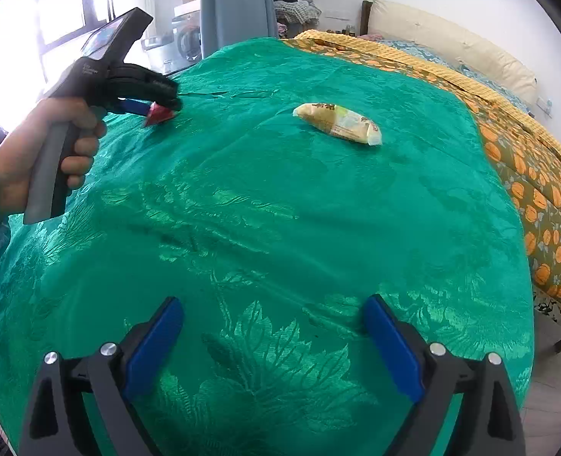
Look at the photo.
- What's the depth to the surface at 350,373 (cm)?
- 8.9 cm.
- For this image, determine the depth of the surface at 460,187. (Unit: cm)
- 18.3 cm.
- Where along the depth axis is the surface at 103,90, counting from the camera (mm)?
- 126 mm.
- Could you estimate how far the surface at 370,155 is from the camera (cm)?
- 20.6 cm.
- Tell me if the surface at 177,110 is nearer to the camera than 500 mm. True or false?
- True.
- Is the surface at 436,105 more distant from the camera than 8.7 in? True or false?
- True.
